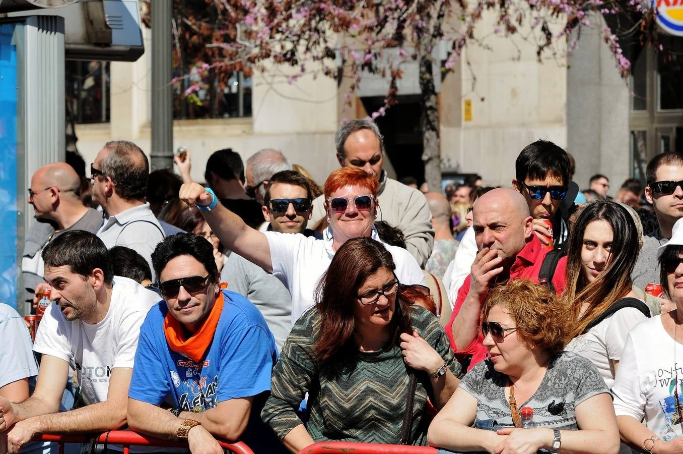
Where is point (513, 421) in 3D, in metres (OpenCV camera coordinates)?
(0.74, 0.84, 7.71)

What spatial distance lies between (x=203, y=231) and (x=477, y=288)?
5439 millimetres

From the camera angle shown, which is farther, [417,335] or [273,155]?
[273,155]

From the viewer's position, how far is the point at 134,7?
55.0 feet

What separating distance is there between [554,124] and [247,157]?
25.3 feet

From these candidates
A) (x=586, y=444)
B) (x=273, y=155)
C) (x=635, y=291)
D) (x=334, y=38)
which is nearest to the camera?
(x=586, y=444)

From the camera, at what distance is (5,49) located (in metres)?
13.6

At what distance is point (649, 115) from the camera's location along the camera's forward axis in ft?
108

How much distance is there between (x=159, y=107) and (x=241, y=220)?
8961mm

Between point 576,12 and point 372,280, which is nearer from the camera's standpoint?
point 372,280

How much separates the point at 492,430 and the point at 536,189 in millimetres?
3021

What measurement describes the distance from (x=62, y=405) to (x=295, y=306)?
4.95ft

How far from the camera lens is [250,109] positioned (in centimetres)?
3778

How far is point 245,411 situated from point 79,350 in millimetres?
1427

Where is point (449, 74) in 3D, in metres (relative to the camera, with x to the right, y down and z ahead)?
(2.05, -2.88, 33.66)

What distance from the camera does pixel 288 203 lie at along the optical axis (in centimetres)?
1140

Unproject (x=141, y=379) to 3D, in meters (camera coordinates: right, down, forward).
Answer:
(-1.01, 0.77, 8.98)

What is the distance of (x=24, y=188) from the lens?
13.8 m

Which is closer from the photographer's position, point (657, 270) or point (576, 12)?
point (657, 270)

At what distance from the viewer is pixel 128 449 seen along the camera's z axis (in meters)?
9.21

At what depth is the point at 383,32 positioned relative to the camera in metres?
28.6

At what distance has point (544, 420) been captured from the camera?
25.0ft

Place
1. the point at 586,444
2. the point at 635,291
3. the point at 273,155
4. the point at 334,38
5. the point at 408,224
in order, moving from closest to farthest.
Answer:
1. the point at 586,444
2. the point at 635,291
3. the point at 408,224
4. the point at 273,155
5. the point at 334,38
